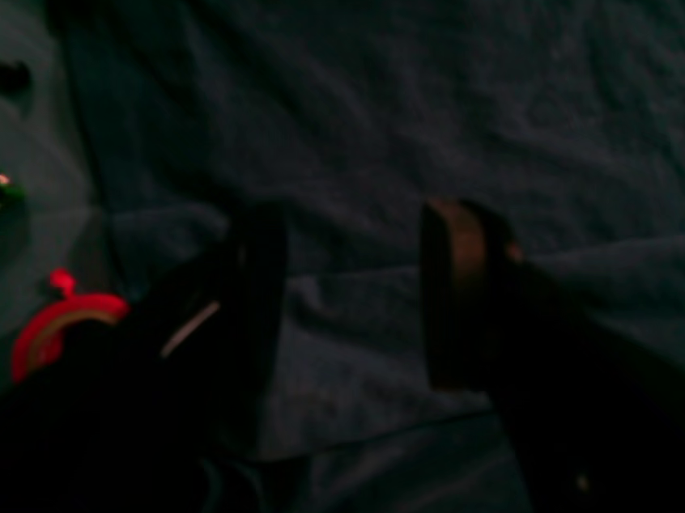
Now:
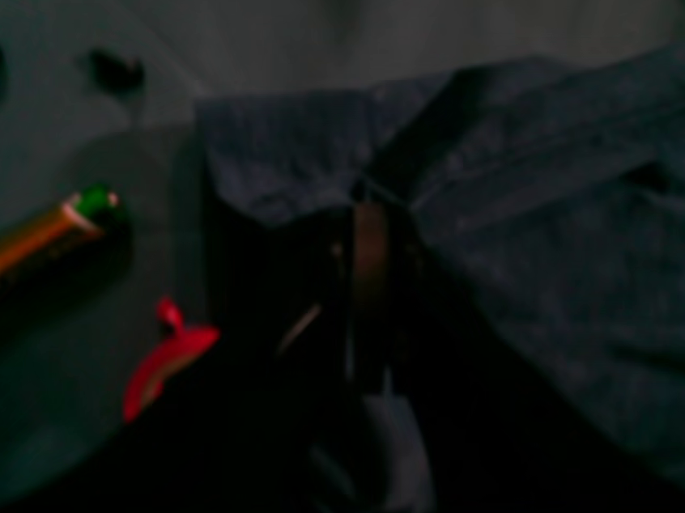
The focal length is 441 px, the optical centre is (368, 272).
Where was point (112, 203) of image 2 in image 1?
[2, 182]
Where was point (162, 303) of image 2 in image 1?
[54, 271]
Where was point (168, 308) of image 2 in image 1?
[60, 276]
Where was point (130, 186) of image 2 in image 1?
[24, 171]
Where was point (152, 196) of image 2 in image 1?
[43, 177]
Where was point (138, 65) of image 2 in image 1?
[22, 68]
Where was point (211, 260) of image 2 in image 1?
[96, 227]
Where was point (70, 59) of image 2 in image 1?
out of view
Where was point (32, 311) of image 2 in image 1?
out of view
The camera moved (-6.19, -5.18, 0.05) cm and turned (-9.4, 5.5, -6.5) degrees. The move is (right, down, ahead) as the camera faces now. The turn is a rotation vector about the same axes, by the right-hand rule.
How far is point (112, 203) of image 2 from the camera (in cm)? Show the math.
Same point in image 1: (2, 182)
Lens distortion: small
Without the rotation = (2, 182) rotated by (9.4, -5.5, 6.5) degrees = (-83, 40)
Parallax in x = -83 - 112 = -195 px
Pixels from centre = -83 - 368 = -451 px
Depth = (focal length · move right - pixels from centre · move ahead) / parallax = (441 · (-6.19) - (-451) · 0.05) / (-195) = (-2729.79 - (-22.55)) / (-195) = -2707.24 / (-195) = 13.9 cm
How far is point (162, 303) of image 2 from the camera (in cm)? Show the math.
Same point in image 1: (54, 271)
Lens distortion: small
Without the rotation = (54, 271) rotated by (9.4, -5.5, 6.5) degrees = (-16, 153)
Parallax in x = -16 - 162 = -178 px
Pixels from centre = -16 - 368 = -384 px
Depth = (focal length · move right - pixels from centre · move ahead) / parallax = (441 · (-6.19) - (-384) · 0.05) / (-178) = (-2729.79 - (-19.2)) / (-178) = -2710.59 / (-178) = 15.2 cm
